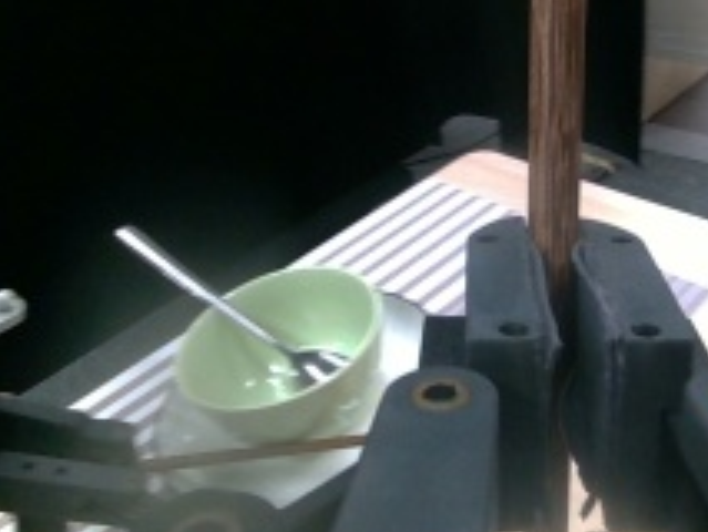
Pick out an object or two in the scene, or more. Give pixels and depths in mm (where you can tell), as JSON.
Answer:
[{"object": "dark brown chopstick", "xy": [556, 38]}, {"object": "spoon", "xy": [217, 310], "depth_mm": 474}, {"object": "green bowl", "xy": [287, 330], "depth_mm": 488}]

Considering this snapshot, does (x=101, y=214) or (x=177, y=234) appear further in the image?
(x=177, y=234)

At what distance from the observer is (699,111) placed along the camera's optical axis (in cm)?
192.1

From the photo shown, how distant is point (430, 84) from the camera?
1.736 m

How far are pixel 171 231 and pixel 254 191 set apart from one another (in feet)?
0.605

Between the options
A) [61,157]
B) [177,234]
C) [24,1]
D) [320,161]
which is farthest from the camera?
[320,161]

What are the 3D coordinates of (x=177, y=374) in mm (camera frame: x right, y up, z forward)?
(-96, -61, 435)

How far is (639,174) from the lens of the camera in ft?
5.781

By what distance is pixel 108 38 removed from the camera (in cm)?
123.7

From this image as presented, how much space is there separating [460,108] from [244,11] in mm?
653

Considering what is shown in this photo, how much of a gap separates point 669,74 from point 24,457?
2063 millimetres

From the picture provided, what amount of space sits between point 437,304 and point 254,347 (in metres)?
0.132

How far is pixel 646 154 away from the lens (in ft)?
5.997

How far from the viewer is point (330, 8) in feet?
4.859

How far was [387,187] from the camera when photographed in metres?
1.757

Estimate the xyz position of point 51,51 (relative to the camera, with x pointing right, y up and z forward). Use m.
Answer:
(-0.458, 0.333, 1.197)

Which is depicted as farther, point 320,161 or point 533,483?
point 320,161

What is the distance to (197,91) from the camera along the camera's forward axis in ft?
4.480
